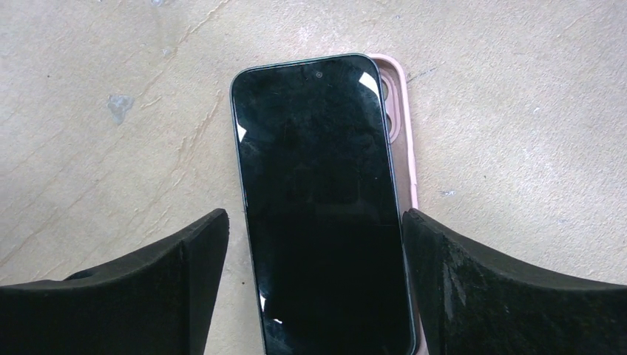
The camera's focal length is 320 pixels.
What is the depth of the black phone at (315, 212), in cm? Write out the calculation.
Physical size ≈ 7.4 cm
Endpoints: (247, 222), (396, 201)
Size in pixels = √((396 − 247)² + (222 − 201)²) = 150 px
Depth = focal length × physical size / size in pixels = 320 × 7.4 / 150 = 15.8 cm
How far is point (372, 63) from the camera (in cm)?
15.1
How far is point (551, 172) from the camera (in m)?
0.155
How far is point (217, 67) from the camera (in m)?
0.177
